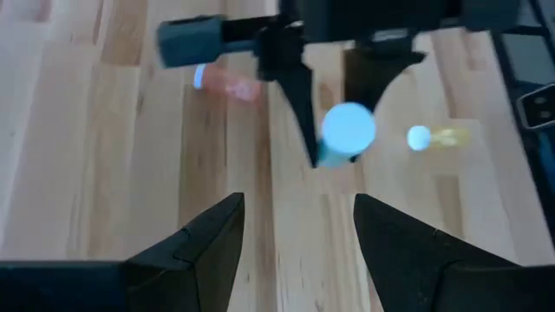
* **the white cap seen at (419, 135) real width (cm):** 2.3
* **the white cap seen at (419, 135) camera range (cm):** 29.7
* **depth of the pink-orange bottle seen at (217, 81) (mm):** 289
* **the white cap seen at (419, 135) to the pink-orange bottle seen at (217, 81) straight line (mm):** 220
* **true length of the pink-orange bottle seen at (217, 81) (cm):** 6.7
